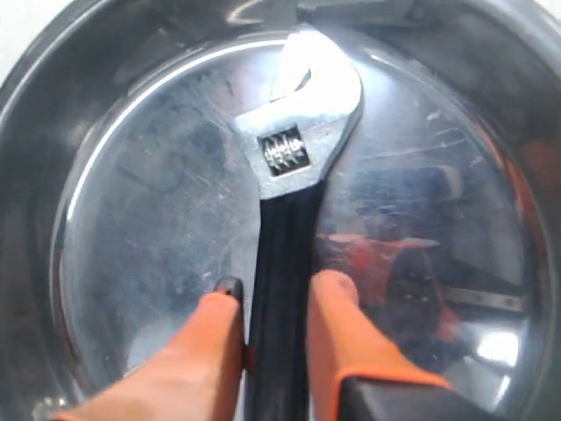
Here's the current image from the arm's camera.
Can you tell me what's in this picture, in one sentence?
An adjustable wrench with a black handle lies in a shiny, scratched metal bowl, with the orange fingers of a gripper on either side of its handle.
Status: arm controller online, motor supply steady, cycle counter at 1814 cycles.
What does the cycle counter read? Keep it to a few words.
1814 cycles
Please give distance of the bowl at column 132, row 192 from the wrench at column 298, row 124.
7.8 centimetres
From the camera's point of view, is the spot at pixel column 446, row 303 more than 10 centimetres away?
yes
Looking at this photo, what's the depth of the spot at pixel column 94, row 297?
18.7 centimetres
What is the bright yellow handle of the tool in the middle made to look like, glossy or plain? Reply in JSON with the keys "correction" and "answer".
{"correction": "The handle is black, not bright yellow.", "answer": "It looks plain and dark."}
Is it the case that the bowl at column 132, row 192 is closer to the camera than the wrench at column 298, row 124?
no
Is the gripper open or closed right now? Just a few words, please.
Partly open, around the handle
